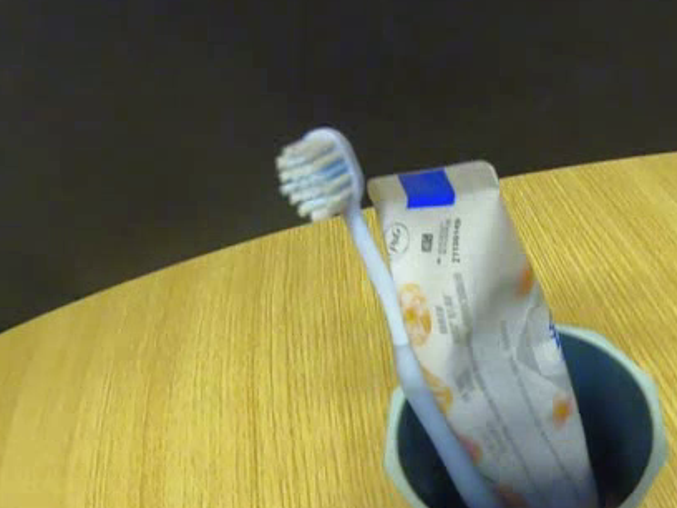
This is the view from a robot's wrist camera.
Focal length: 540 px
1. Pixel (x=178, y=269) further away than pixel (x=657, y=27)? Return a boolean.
true
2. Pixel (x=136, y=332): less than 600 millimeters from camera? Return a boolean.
true
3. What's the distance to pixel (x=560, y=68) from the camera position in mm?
roughly 325 millimeters
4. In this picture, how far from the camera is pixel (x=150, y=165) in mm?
roughly 370 millimeters
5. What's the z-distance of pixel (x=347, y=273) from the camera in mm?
roughly 382 millimeters
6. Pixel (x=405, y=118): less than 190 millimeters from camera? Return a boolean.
false
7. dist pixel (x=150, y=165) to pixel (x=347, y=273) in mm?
roughly 174 millimeters
